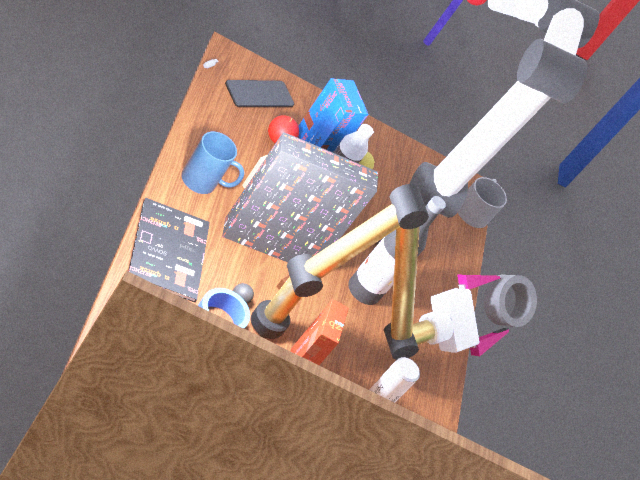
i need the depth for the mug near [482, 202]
Around 9.6 ft.
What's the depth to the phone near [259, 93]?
Around 9.5 ft.
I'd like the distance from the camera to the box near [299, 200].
Around 8.2 ft.
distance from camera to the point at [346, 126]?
Around 9.1 ft.
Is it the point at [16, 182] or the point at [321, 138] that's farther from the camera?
The point at [16, 182].
